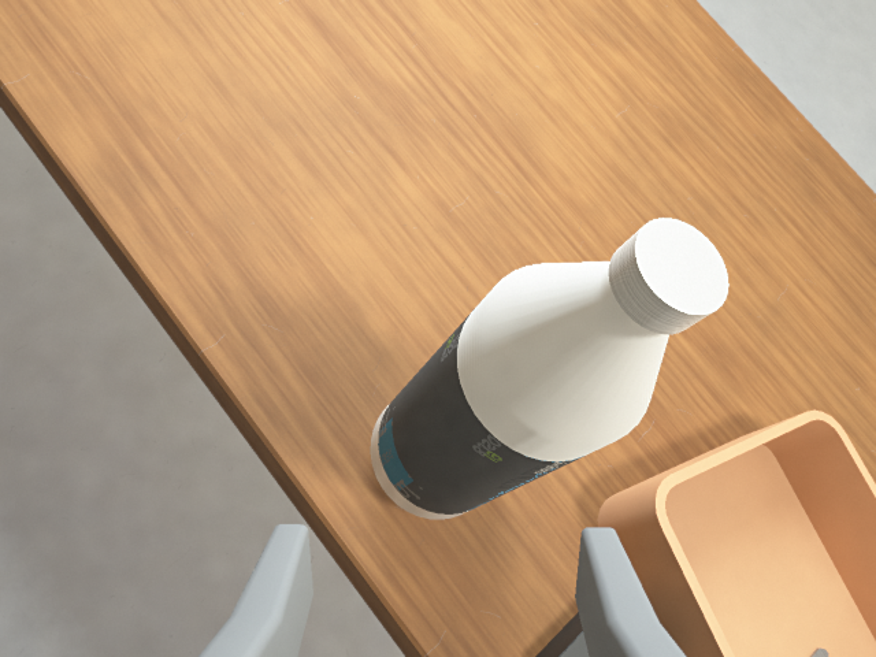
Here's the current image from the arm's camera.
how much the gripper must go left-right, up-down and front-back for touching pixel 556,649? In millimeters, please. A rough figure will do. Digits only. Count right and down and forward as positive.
+53, +174, +146

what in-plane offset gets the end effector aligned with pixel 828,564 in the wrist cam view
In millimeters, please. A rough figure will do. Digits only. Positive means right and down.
+230, +199

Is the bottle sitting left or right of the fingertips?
right

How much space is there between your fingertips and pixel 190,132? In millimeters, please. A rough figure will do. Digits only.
336

